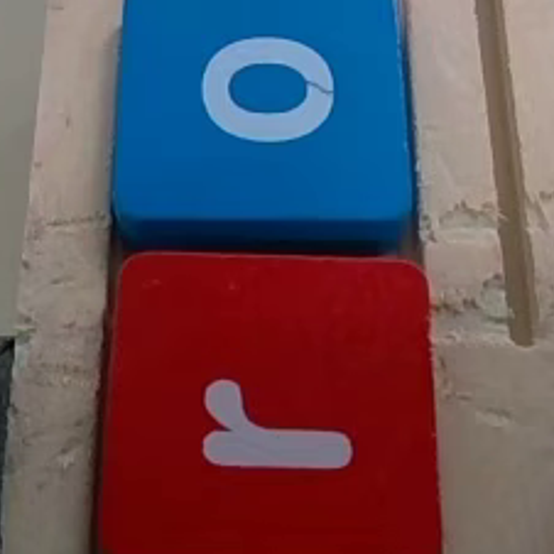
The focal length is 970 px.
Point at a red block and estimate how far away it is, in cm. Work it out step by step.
Position in the image: (270, 413)
Endpoints: (106, 414), (434, 423)
Apparent size = sqrt((434 - 106)^2 + (423 - 414)^2) = 328 px
Physical size: about 3.0 cm
Depth = focal length * physical size / apparent size = 970 * 3.0 / 328 = 8.9 cm
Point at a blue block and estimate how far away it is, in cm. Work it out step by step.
Position in the image: (258, 101)
Endpoints: (118, 113), (408, 113)
Apparent size = 408 - 118 = 290 px
Physical size: about 3.1 cm
Depth = focal length * physical size / apparent size = 970 * 3.1 / 290 = 10.4 cm
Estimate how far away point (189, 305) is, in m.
0.092
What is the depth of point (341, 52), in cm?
10.5
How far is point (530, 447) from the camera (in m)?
0.094
